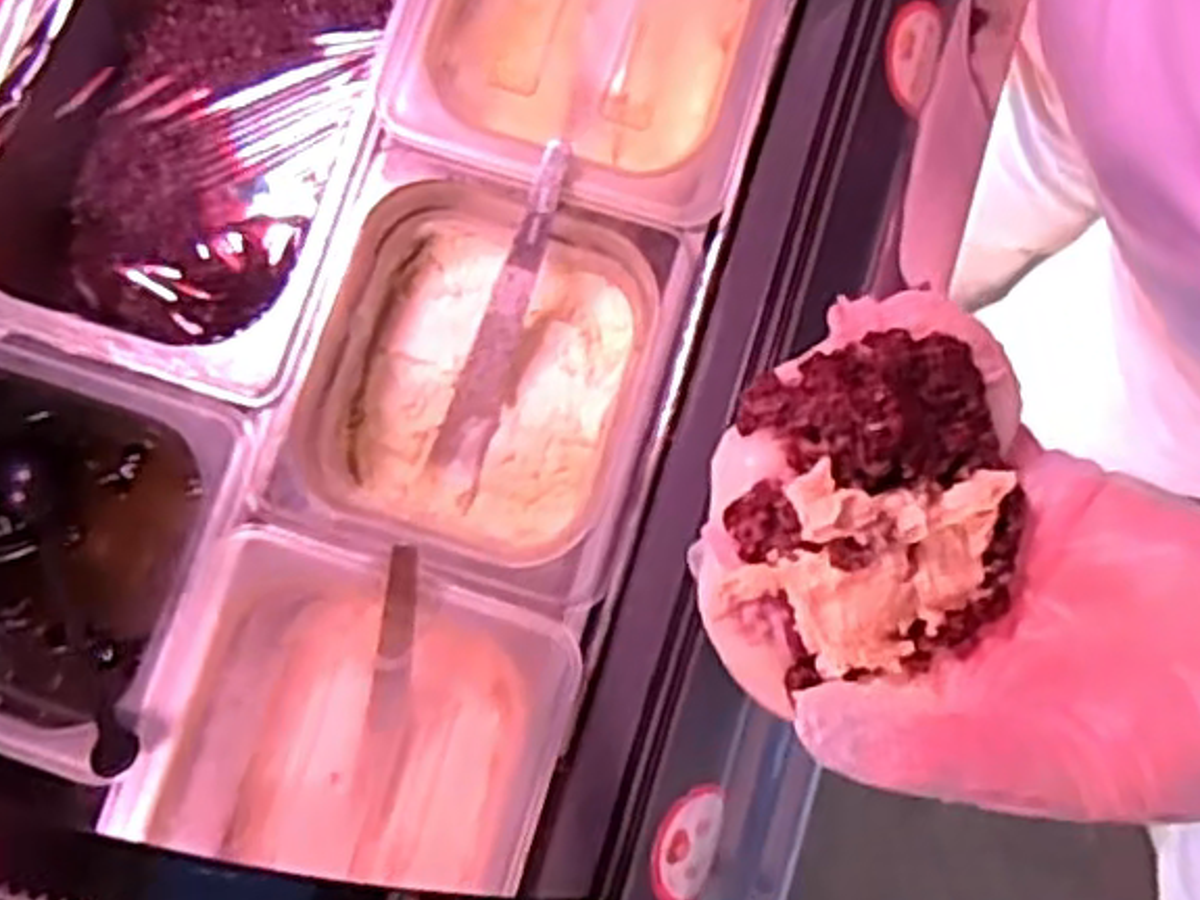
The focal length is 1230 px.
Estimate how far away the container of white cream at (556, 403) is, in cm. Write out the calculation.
Opposite edges: (581, 200), (461, 581)
True span ≈ 18.3 cm
Apparent span = sqrt((581 - 461)^2 + (581 - 200)^2) = 399 px
Depth = focal length * true span / apparent span = 1230 * 18.3 / 399 = 56.4 cm
